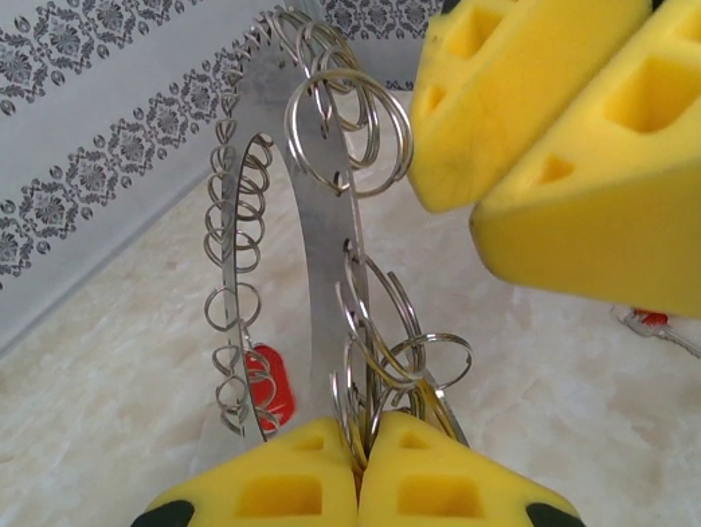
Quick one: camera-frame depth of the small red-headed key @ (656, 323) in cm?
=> Roughly 35.2 centimeters
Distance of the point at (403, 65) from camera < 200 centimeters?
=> Yes
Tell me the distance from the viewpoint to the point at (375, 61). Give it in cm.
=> Roughly 79.2 centimeters
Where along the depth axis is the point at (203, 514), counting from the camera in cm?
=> Roughly 6.2 centimeters
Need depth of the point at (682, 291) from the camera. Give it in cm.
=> Roughly 7.0 centimeters
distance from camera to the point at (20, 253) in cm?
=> Roughly 54.7 centimeters
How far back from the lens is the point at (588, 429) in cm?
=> Roughly 31.5 centimeters
